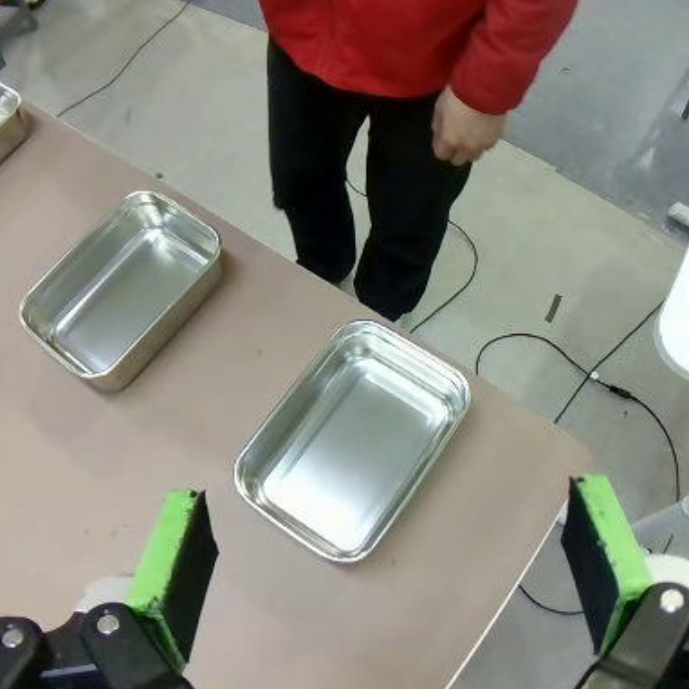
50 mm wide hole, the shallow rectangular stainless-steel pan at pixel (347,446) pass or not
no
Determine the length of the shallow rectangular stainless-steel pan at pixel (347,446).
about 189 mm
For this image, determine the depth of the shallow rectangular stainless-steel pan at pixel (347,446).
about 556 mm
